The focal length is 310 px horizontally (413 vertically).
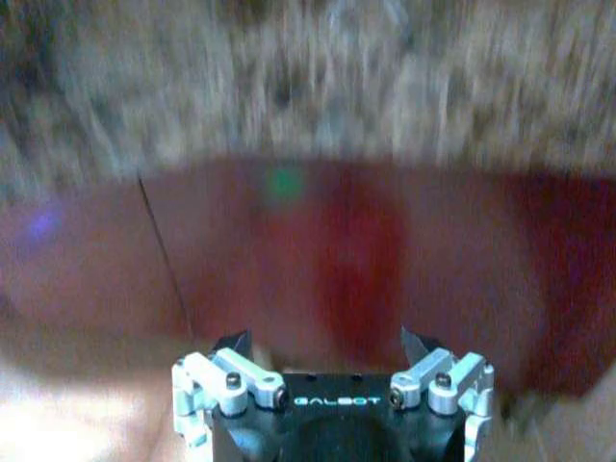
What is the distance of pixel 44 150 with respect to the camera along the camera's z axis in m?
0.297

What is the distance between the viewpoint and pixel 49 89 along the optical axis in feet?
0.911

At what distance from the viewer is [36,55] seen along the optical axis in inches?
10.30

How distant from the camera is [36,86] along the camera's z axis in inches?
10.68

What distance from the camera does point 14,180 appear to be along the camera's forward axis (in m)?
0.302

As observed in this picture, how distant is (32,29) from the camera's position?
0.254m

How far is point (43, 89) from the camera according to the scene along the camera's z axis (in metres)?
0.274

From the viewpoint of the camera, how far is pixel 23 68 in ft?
0.863
